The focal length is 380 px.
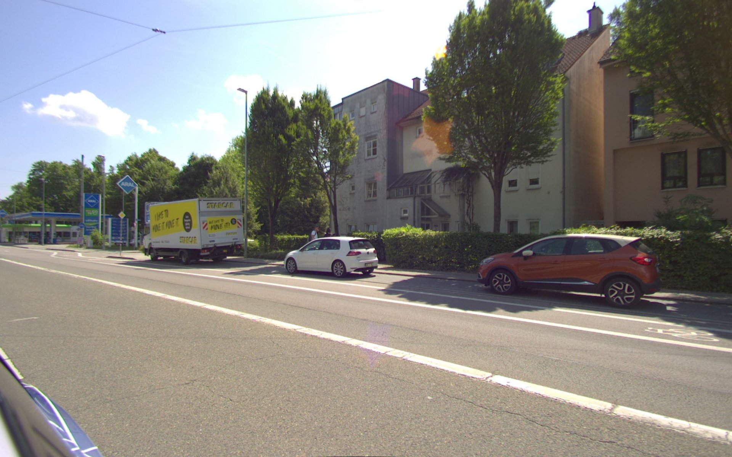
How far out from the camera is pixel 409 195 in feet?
76.5

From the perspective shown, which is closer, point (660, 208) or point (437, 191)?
point (660, 208)

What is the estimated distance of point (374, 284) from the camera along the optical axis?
1221 centimetres

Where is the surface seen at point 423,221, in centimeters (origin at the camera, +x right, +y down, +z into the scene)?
(383, -36, 2312)

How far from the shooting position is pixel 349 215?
2726 cm

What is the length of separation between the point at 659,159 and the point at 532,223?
19.0 feet

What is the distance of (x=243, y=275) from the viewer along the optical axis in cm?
1512

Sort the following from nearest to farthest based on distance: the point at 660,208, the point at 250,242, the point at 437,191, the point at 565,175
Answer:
the point at 660,208
the point at 565,175
the point at 437,191
the point at 250,242

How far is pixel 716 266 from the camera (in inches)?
391

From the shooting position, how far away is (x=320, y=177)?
20943mm

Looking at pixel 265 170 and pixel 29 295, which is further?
pixel 265 170

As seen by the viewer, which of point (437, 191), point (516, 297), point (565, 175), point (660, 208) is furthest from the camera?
point (437, 191)

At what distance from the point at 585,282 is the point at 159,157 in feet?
237

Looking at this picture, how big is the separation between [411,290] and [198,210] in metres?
13.1

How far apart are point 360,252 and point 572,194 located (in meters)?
11.1

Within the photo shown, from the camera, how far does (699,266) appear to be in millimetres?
10220

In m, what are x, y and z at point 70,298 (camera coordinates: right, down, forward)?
(-6.92, 1.66, 9.08)

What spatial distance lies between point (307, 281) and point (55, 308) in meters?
6.79

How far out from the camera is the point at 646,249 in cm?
816

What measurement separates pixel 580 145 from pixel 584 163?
976 mm

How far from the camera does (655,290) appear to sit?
7.91 metres

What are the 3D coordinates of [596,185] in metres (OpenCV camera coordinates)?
(12.56, -2.15, 20.21)

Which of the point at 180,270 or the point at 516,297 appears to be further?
the point at 180,270
